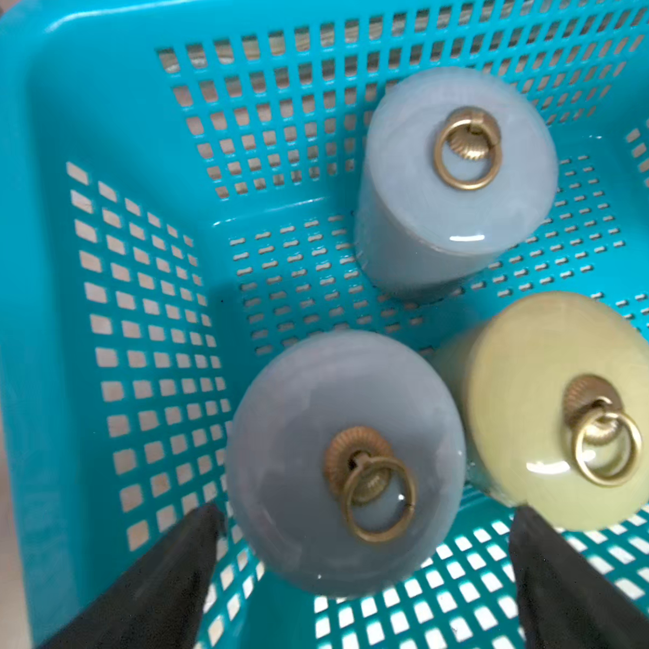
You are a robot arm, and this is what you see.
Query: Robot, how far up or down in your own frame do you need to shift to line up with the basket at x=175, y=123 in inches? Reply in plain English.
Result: Seen from the wrist camera, the basket sits off the gripper axis vertically, at 3.5 in up.
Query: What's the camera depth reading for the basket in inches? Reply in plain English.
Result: The camera is separated from the basket by 6.3 in.
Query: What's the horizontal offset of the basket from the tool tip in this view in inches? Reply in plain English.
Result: Measured left/right from the fingertips, the basket sits 3.2 in to the left.
